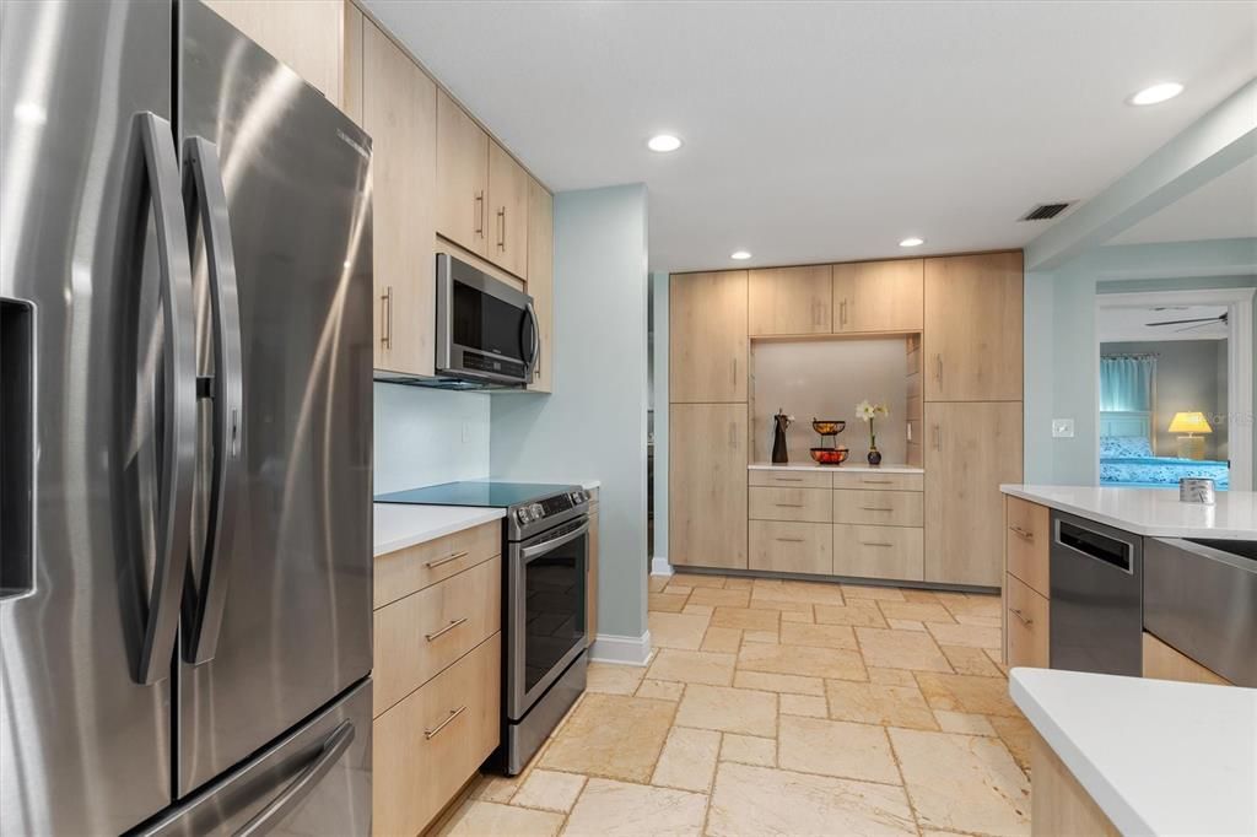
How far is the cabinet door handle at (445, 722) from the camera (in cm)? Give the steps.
Endpoints: (425, 739), (465, 706)
Real size: about 14.8 cm
Apparent size = sqrt((465 - 425)^2 + (739 - 706)^2) = 52 px
Focal length: about 620 px
Depth = focal length * real size / apparent size = 620 * 14.8 / 52 = 176.5 cm
